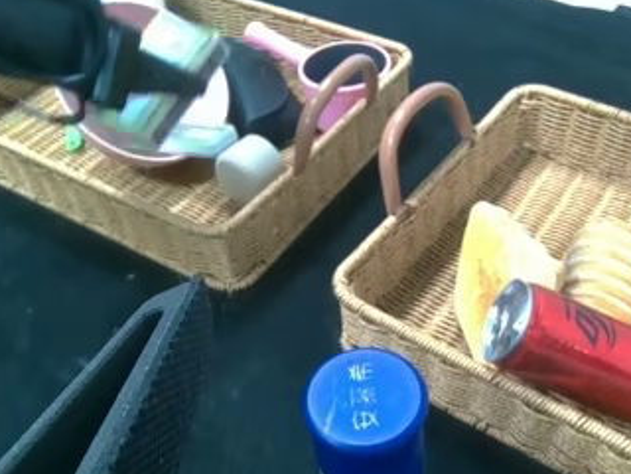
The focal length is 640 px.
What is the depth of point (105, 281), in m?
0.530
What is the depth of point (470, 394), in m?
0.414
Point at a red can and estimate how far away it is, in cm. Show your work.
Pixel: (555, 342)
Edges: (583, 401), (618, 322)
Size in pixels = √((618 - 583)² + (401 - 322)²) = 86 px
Actual size ≈ 5.1 cm
Depth = focal length · actual size / size in pixels = 640 · 5.1 / 86 = 38.0 cm
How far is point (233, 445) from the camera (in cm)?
43.3
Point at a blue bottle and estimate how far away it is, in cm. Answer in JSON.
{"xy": [367, 388], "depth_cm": 25.2}
